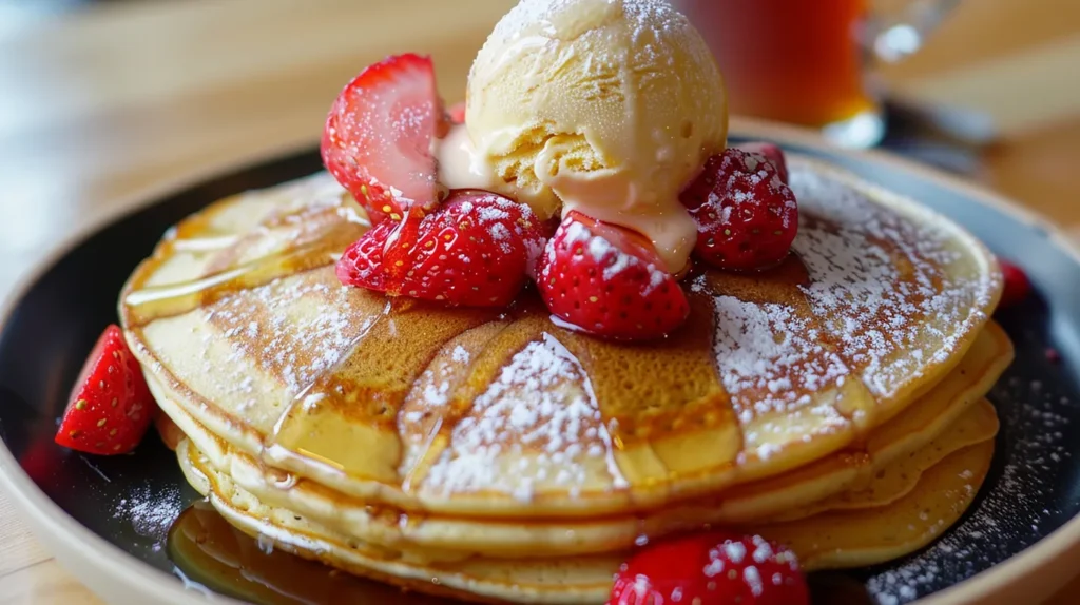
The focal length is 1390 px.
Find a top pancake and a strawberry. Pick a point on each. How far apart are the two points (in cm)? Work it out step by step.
Top pancake: pixel (547, 377), depth: about 22.9 cm
Strawberry: pixel (449, 251), depth: about 23.3 cm
Difference in the image plane: about 2.7 cm
Depth difference = 23.3 - 22.9 = 0.4 cm
Distance = sqrt(difference in the image plane^2 + depth difference^2) = sqrt(2.7^2 + 0.4^2) = 2.7 cm
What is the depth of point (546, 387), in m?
0.227
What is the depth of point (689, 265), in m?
0.247
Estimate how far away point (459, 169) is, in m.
0.252
